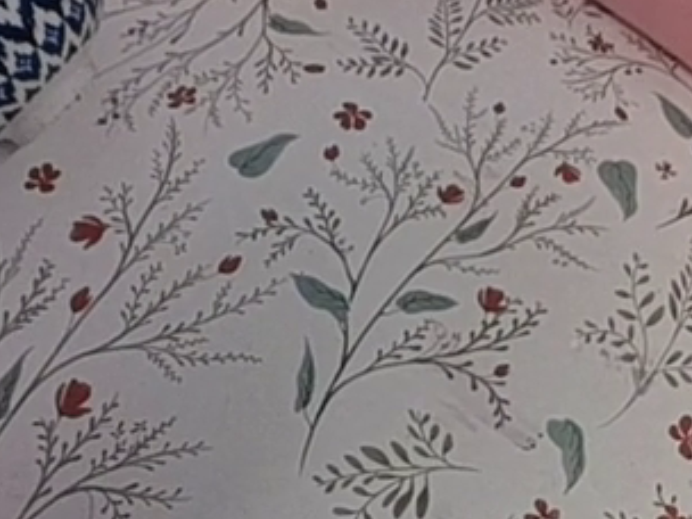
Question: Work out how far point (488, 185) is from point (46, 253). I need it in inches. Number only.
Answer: 7.4

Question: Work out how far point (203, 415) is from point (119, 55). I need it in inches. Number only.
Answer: 7.7

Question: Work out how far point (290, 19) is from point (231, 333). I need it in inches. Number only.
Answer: 7.0

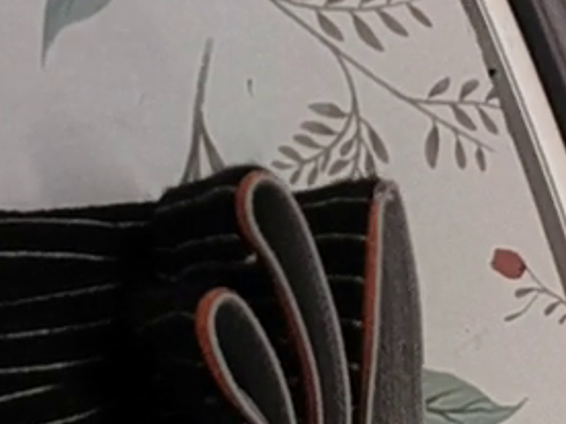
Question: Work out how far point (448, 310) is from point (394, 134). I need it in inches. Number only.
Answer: 1.4

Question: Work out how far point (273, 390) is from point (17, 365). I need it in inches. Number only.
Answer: 1.7

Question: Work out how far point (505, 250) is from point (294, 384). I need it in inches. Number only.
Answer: 2.6

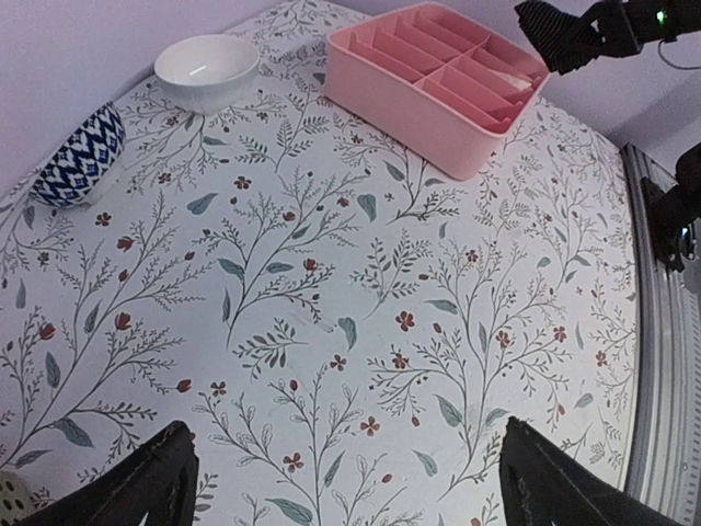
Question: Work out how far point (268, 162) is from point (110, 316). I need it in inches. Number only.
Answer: 8.4

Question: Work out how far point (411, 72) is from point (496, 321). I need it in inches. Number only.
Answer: 11.4

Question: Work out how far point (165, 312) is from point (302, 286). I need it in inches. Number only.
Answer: 4.5

